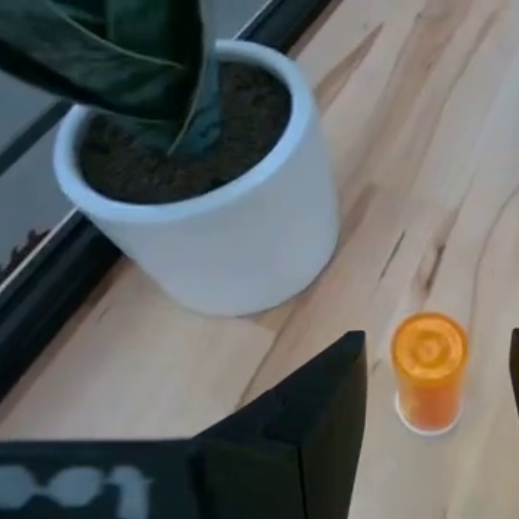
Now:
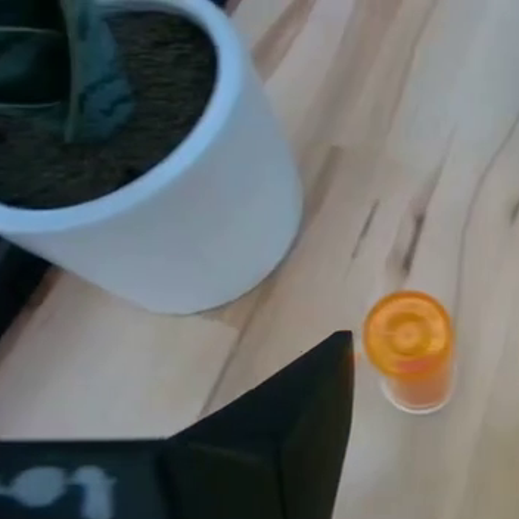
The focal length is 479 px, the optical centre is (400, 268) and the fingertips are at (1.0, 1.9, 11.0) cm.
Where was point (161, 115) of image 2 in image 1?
[242, 140]
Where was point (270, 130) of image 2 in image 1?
[321, 163]
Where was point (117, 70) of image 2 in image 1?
[215, 101]
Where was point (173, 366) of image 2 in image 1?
[212, 364]
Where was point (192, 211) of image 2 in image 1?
[259, 218]
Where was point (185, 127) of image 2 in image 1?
[262, 149]
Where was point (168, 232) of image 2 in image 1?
[237, 233]
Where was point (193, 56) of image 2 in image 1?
[268, 97]
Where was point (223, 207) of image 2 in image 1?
[282, 218]
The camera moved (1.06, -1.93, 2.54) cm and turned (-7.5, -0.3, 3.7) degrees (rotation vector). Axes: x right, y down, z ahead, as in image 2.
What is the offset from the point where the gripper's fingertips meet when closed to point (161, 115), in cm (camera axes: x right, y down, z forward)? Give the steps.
Same point in image 1: (242, 140)
Lens distortion: small
Corrected for the turn = (242, 140) rotated by (7.5, 0.3, -3.7) degrees = (228, 81)
Disparity in x = 228 - 161 = 67 px
Pixels from centre = 228 - 400 = -172 px
Depth = (focal length × move right - pixels from centre × move ahead) / disparity = (479 × 1.06 - (-172) × 2.54) / 67 = (507.74 - (-436.88)) / 67 = 944.62 / 67 = 14.1 cm
Right of the camera = (x - centre x) × depth / focal length = (161 - 400) × 14.1 / 479 = -7.0 cm
Down from the camera = (y - centre y) × depth / focal length = (115 - 268) × 14.1 / 479 = -4.5 cm
Offset = (right, down, depth) - fingertips = (-7.0, -4.5, 14.1) - (1.0, 1.9, 11.0) = (-8.0, -6.4, 3.1) cm
If I closed now, would that point be between the fingertips? no
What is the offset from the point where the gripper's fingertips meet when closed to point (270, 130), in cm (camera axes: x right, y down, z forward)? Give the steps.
Same point in image 1: (321, 163)
Lens distortion: small
Corrected for the turn = (321, 163) rotated by (7.5, 0.3, -3.7) degrees = (312, 101)
Disparity in x = 312 - 270 = 42 px
Pixels from centre = 312 - 400 = -88 px
Depth = (focal length × move right - pixels from centre × move ahead) / disparity = (479 × 1.06 - (-88) × 2.54) / 42 = (507.74 - (-223.52)) / 42 = 731.26 / 42 = 17.4 cm
Right of the camera = (x - centre x) × depth / focal length = (270 - 400) × 17.4 / 479 = -4.7 cm
Down from the camera = (y - centre y) × depth / focal length = (130 - 268) × 17.4 / 479 = -5.0 cm
Offset = (right, down, depth) - fingertips = (-4.7, -5.0, 17.4) - (1.0, 1.9, 11.0) = (-5.7, -6.9, 6.4) cm
If I closed now, would that point be between the fingertips? no
